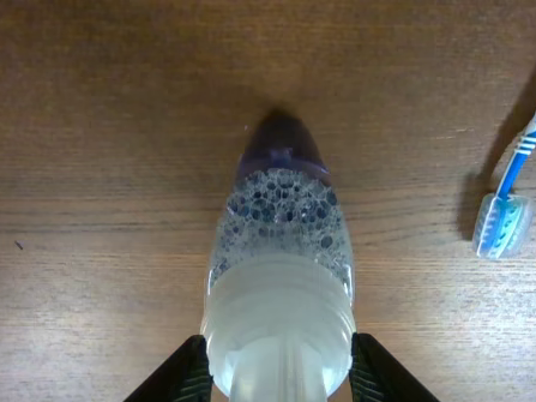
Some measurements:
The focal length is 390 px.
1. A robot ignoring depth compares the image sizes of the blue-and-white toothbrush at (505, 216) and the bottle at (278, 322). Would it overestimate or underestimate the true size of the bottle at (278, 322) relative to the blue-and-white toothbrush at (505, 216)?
Overestimate.
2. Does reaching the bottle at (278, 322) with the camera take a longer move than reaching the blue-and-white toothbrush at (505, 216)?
No.
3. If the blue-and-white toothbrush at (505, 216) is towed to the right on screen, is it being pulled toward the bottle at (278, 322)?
No.
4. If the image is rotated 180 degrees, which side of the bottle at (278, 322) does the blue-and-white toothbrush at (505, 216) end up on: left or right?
Left.
